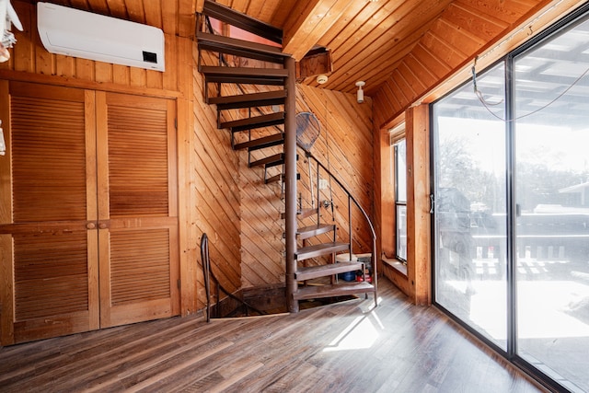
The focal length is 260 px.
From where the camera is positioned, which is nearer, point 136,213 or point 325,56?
point 136,213

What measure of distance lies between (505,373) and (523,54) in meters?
2.21

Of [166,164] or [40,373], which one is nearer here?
[40,373]

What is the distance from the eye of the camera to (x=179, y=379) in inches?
69.9

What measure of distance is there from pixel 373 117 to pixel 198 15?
2802 millimetres

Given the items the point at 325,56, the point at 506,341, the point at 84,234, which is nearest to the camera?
the point at 506,341

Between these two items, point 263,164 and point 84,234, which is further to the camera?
point 263,164

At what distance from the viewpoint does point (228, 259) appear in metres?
3.14

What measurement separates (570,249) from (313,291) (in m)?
2.04

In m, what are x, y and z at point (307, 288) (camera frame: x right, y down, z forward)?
(0.15, 1.02, 2.90)

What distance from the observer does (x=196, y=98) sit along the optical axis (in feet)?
9.16

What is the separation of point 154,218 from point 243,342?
146 centimetres

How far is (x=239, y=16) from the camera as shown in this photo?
2.43 metres

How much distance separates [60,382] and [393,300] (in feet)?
10.0

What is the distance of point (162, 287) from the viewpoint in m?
2.63

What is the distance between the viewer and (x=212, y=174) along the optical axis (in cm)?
295

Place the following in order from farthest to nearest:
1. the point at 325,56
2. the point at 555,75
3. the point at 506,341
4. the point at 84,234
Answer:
1. the point at 325,56
2. the point at 84,234
3. the point at 506,341
4. the point at 555,75

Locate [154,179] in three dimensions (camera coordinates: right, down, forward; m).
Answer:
(-1.41, -0.17, 2.61)

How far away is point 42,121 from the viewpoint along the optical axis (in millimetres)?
2295

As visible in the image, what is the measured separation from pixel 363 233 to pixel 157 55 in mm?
3482

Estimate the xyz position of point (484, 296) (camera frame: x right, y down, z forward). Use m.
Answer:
(1.62, 0.85, 2.22)

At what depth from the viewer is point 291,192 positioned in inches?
109

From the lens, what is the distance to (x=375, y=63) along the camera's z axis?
317cm
